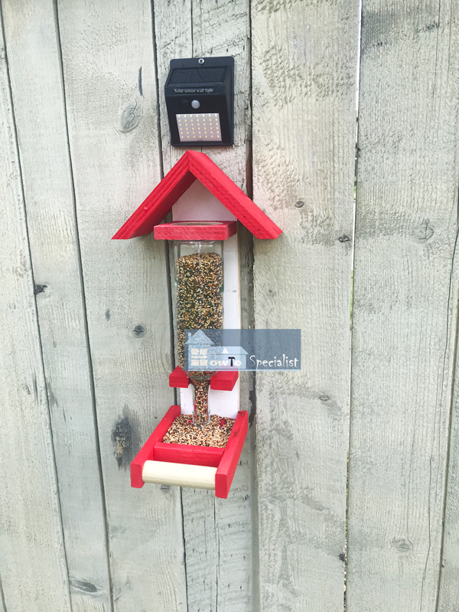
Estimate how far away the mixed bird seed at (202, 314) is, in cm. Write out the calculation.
Opposite edges: (198, 252), (198, 424)
True size ≈ 33.1 cm
Size in the image = 424 − 252 = 172 px
Focal length ≈ 430 px
Distance = focal length × true size / size in the image = 430 × 33.1 / 172 = 82.8 cm
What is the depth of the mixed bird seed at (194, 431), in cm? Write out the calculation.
Opposite edges: (168, 427), (231, 432)
True size ≈ 13.5 cm
Size in the image = √((231 − 168)² + (432 − 427)²) = 63 px
Distance = focal length × true size / size in the image = 430 × 13.5 / 63 = 92.1 cm
